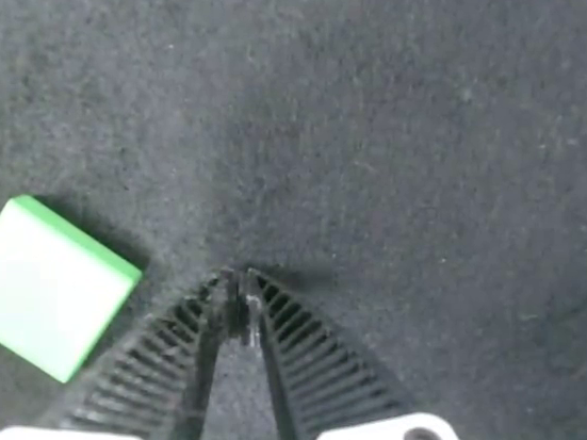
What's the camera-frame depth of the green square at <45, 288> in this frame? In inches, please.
4.6
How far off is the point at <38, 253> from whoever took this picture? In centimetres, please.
11.4
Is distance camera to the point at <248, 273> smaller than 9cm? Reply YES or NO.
NO.
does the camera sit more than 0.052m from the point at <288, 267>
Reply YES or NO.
YES.
